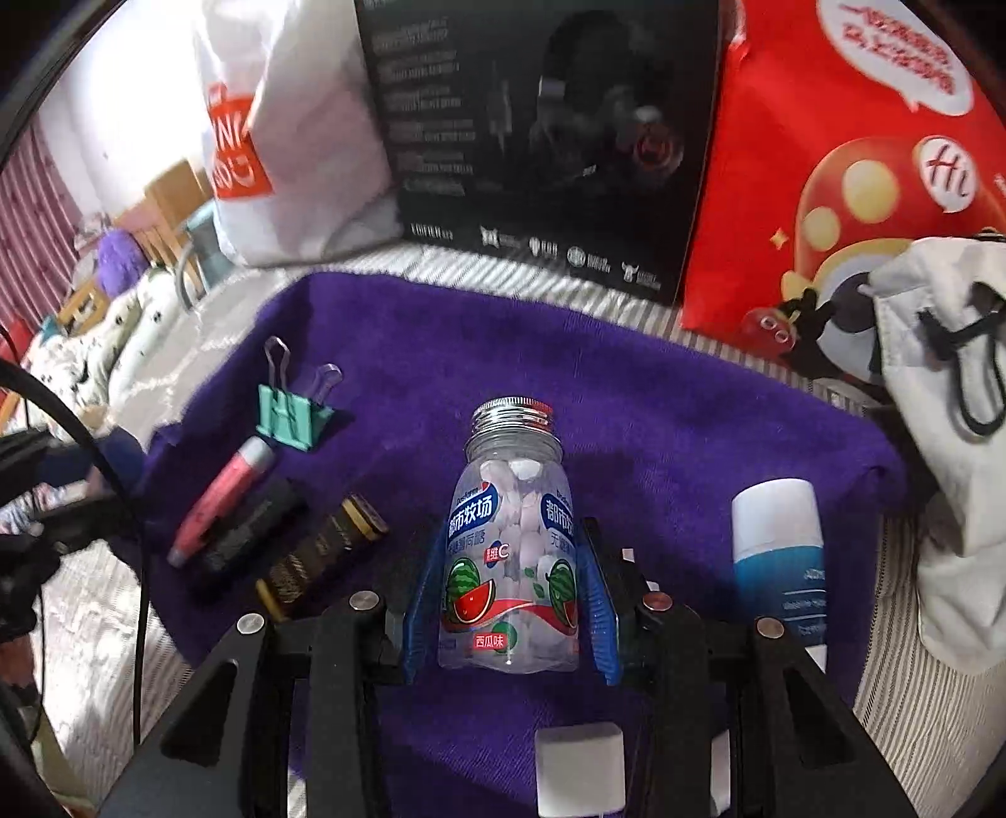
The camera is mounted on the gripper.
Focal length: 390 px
Set the gripper width for the bottle: how wide is it (m)? Round it. Use a full sentence.

For the bottle, the width is 0.04 metres.

What's the camera's distance to the bottle (m)? Round it. Use a full sentence.

The bottle sits 0.09 metres from the camera.

